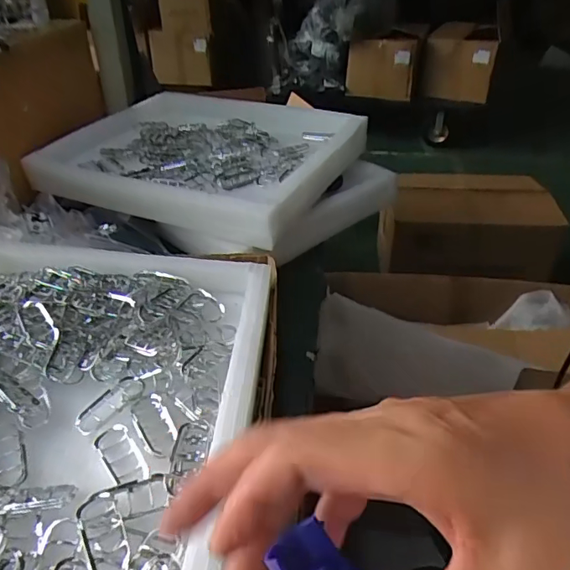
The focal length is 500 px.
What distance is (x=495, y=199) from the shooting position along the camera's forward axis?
1630mm

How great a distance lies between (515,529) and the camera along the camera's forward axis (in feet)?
0.53

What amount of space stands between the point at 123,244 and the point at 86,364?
0.21m

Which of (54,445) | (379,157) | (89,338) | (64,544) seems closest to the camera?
(64,544)

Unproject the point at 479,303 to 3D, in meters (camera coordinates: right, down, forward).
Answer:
(0.458, 0.045, 1.185)

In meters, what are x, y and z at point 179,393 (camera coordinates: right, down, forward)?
(-0.075, 0.078, 0.360)

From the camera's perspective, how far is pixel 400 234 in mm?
1685

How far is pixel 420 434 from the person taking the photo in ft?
0.55

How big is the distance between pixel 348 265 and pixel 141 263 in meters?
1.32

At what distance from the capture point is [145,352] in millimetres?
384

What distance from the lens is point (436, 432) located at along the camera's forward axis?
16.6cm

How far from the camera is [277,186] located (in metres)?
0.57

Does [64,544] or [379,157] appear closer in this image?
[64,544]

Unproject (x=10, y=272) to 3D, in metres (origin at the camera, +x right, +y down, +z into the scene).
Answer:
(-0.253, -0.012, 0.462)

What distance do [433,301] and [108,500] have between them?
3.336 feet

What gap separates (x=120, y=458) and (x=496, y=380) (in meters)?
0.79

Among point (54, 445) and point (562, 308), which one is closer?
point (54, 445)

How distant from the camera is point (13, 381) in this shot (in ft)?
1.18

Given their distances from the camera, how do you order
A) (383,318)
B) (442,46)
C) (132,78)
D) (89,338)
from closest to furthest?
1. (89,338)
2. (132,78)
3. (383,318)
4. (442,46)

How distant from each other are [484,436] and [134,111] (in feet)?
2.44

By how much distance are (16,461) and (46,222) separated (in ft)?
1.00

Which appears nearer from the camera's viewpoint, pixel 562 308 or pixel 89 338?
pixel 89 338

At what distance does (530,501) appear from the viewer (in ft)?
0.53
